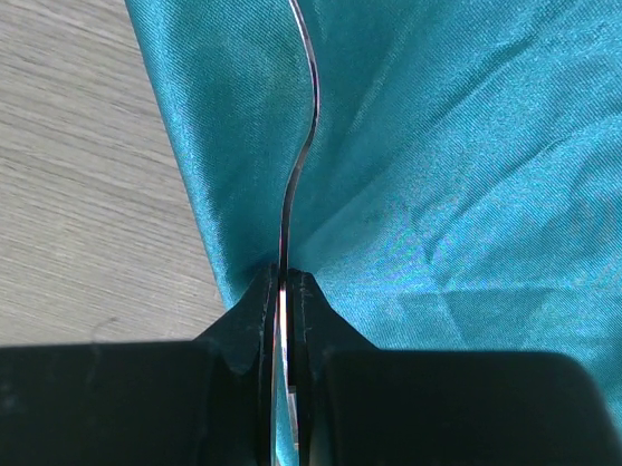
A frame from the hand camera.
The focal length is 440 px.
What depth does the camera see the spot at (74, 338) at? Round it. Use a full sentence.
The camera is separated from the spot at (74, 338) by 8 in.
The spot at (231, 49) is how far from the camera? Round it. Use a full sentence.
The camera depth at the spot at (231, 49) is 4 in.
how far between the spot at (491, 112) and the spot at (513, 11)
Round it. Use a full sentence.
The distance of the spot at (491, 112) from the spot at (513, 11) is about 1 in.
